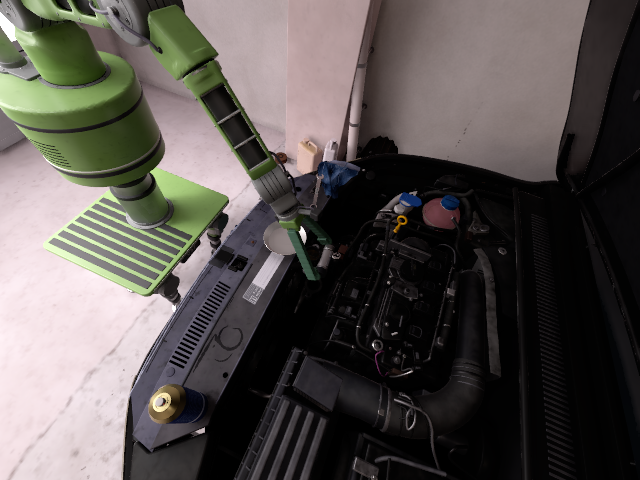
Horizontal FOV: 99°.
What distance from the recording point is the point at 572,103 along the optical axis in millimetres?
898

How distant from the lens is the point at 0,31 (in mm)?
691

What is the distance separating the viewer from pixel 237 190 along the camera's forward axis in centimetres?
206.5

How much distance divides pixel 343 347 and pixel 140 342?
1.162 metres

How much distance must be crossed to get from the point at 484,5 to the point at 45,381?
2.843 m

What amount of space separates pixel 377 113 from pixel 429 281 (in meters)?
1.571

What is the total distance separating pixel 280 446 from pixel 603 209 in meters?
1.050

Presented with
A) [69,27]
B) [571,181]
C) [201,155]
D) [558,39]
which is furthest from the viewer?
[201,155]

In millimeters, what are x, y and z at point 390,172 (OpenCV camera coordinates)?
(338, -324, 1306)

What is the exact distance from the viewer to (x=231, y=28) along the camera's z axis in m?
1.977

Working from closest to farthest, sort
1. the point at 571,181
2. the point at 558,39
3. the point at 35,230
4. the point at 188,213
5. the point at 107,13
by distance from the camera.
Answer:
the point at 107,13 < the point at 571,181 < the point at 188,213 < the point at 558,39 < the point at 35,230

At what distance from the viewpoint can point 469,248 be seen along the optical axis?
3.762 ft

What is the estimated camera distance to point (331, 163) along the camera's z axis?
1289 millimetres

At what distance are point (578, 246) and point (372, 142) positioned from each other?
1566 mm

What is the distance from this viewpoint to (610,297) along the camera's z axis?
775 millimetres

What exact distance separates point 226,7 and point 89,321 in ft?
7.096

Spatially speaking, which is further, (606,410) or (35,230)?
(35,230)

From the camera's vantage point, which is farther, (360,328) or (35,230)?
(35,230)

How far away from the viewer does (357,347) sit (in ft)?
2.691

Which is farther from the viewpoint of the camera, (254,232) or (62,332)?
(62,332)

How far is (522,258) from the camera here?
90.9 centimetres

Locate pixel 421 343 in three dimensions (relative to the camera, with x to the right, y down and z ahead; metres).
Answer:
(0.312, 0.318, 0.838)

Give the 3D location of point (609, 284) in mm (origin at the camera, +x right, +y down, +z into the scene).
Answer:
(847, 130, 797)
